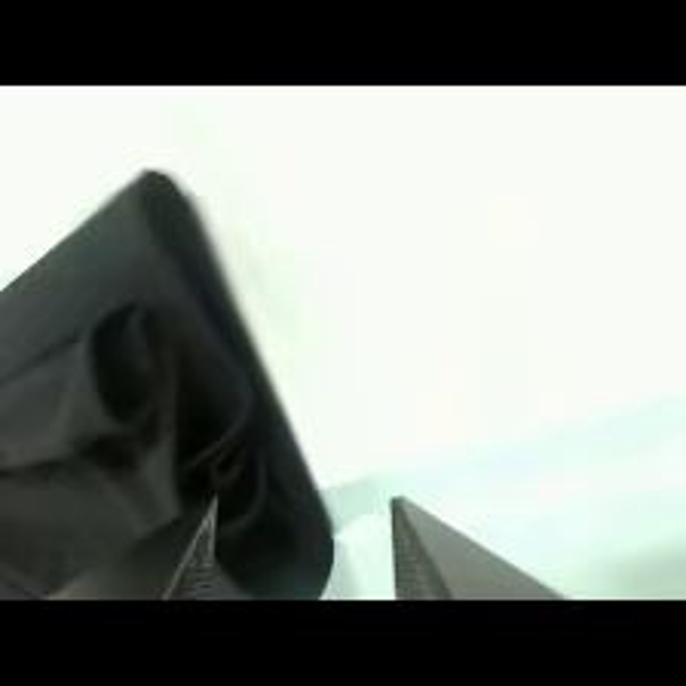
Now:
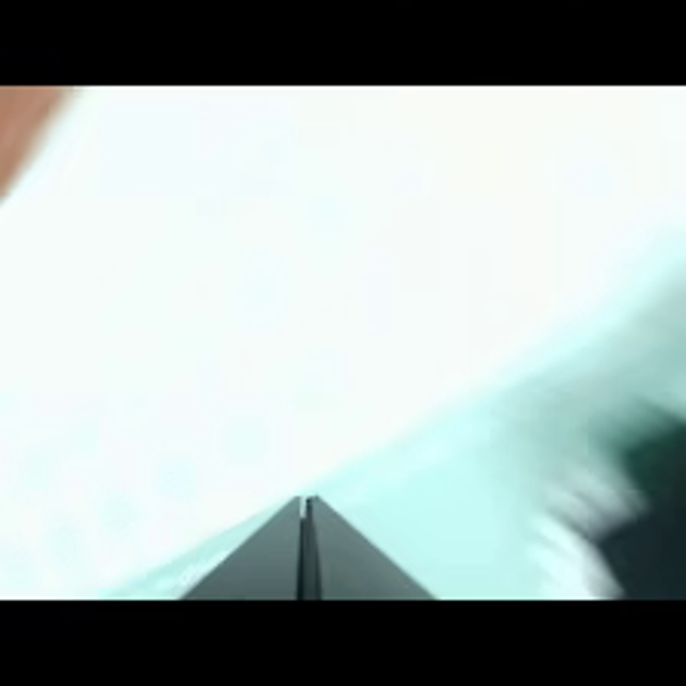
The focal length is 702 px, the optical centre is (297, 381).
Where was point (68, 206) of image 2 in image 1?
out of view
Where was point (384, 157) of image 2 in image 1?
out of view
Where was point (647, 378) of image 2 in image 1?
out of view
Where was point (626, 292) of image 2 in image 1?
out of view
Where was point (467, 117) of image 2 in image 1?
out of view
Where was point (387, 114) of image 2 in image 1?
out of view
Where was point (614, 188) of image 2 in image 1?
out of view
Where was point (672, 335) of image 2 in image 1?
out of view
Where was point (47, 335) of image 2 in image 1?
out of view
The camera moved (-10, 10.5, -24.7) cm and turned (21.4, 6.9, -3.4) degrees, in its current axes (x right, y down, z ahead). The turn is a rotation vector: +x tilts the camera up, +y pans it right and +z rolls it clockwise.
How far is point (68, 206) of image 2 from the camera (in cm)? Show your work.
Same point in image 1: out of view, so can't triangulate
Depth by eye ≈ 62.6 cm
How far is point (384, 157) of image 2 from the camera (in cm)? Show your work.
Same point in image 1: out of view, so can't triangulate
Depth by eye ≈ 48.2 cm
